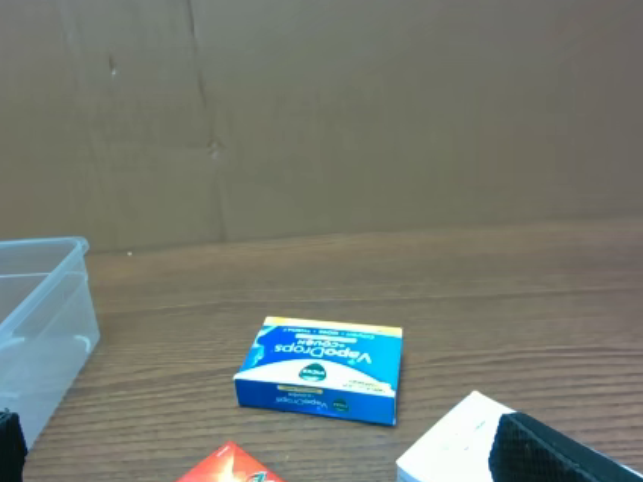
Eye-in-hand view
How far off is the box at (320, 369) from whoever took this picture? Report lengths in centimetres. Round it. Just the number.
35
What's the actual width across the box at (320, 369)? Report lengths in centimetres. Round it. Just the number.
11
